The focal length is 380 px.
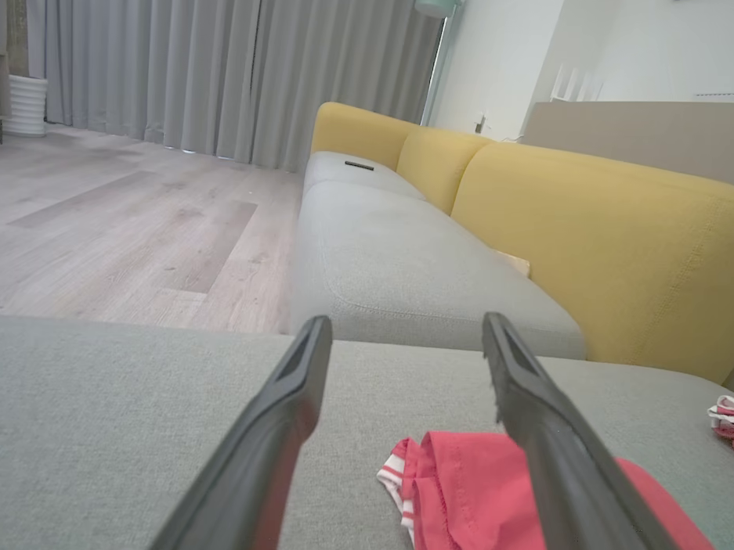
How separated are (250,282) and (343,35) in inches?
110.25

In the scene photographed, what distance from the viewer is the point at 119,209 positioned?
5.722ft

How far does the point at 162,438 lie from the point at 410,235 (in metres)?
0.766

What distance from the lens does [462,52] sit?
2.783 meters

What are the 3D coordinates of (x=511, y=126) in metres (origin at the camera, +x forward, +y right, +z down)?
(1.900, 0.731, -0.753)

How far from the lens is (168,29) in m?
3.121

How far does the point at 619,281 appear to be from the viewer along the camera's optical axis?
73.4cm

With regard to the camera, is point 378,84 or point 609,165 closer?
point 609,165

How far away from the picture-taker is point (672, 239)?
0.645 meters

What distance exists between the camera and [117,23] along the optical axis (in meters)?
3.064

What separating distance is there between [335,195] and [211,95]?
8.773ft

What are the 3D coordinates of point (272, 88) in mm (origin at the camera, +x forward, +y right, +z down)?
(3364, -790, -1576)

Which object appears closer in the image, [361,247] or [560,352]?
[560,352]

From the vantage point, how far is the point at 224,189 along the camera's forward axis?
98.69 inches

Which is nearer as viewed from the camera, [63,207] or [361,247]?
[361,247]

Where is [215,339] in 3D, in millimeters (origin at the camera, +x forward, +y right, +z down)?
(406, -155, 67)

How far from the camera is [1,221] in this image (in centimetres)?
138.4

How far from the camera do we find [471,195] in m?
1.515

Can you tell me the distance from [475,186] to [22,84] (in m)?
2.831

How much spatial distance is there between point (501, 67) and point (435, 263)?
1851mm

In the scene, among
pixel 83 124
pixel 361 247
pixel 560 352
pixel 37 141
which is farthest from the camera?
pixel 83 124

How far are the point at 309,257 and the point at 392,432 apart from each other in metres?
0.580

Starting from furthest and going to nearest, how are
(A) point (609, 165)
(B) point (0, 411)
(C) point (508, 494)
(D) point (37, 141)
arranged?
(D) point (37, 141) > (A) point (609, 165) > (B) point (0, 411) > (C) point (508, 494)
